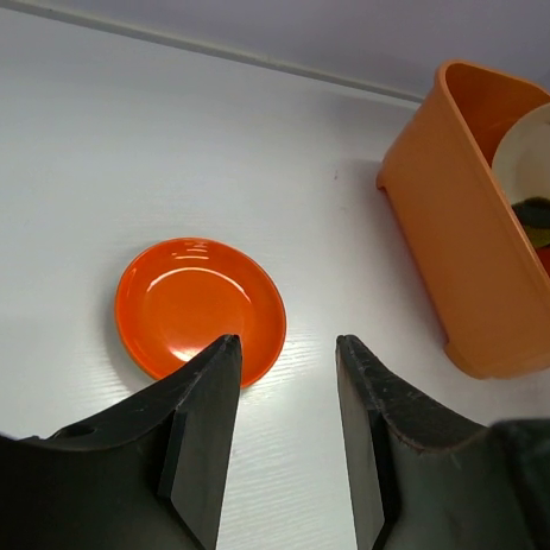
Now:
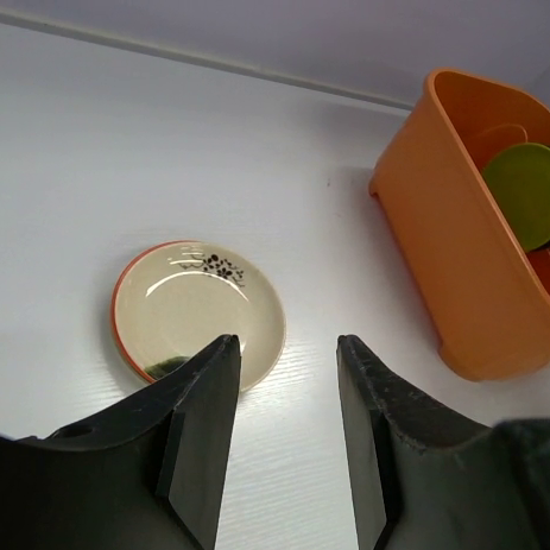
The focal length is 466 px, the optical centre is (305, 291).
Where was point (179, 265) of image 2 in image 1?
[182, 261]
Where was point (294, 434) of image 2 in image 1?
[297, 431]
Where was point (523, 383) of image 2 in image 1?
[528, 381]
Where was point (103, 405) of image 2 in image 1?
[106, 401]
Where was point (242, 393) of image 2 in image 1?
[245, 390]
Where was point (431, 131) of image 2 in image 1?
[441, 125]
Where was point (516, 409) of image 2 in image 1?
[521, 408]
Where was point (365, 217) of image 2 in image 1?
[372, 212]
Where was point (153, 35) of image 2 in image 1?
[159, 23]
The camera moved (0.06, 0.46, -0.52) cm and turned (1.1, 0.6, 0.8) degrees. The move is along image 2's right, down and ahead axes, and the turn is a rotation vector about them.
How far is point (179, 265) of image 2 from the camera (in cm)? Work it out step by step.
In image 1: (182, 261)
Lens distortion: small
Corrected for the turn = (182, 261) rotated by (-1.1, -0.6, -0.8) degrees = (177, 272)
Disparity in y = 272 - 265 = 7 px, too small to triangulate
Depth by eye ~ 44.1 cm
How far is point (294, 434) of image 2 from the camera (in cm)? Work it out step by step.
In image 1: (297, 431)
Lens distortion: small
Corrected for the turn = (297, 431) rotated by (-1.1, -0.6, -0.8) degrees = (294, 441)
Disparity in y = 441 - 434 = 7 px, too small to triangulate
Depth by eye ~ 42.0 cm
